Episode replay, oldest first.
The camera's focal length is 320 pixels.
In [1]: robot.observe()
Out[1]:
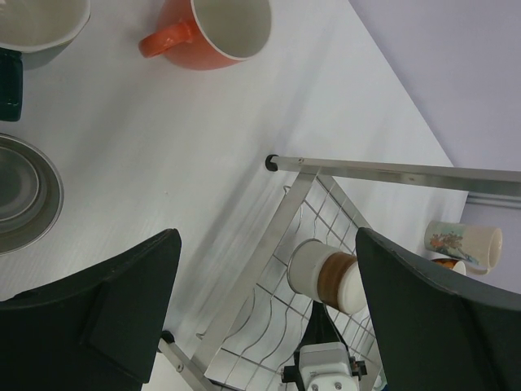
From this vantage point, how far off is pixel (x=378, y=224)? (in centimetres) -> 63.3 centimeters.
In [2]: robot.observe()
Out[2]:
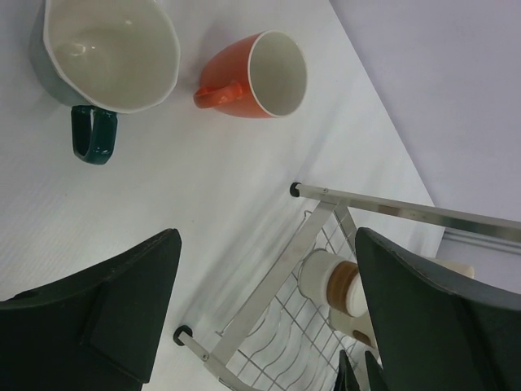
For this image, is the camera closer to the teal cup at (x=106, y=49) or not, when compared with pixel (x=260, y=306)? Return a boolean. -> True
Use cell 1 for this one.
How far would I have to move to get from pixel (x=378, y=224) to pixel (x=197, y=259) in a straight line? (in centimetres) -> 39.8 centimeters.
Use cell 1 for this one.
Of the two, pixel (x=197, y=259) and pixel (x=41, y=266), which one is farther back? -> Pixel (x=197, y=259).
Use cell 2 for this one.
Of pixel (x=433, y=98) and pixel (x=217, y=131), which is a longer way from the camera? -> Pixel (x=433, y=98).
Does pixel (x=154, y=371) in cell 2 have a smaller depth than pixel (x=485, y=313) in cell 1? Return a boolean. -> False
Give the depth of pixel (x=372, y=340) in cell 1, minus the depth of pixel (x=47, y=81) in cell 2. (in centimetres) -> 32.1 centimeters.
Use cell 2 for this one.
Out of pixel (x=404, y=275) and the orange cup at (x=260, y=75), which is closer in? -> Pixel (x=404, y=275).
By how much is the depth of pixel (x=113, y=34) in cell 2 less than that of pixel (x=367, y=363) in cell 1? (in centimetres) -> 30.5 centimeters.
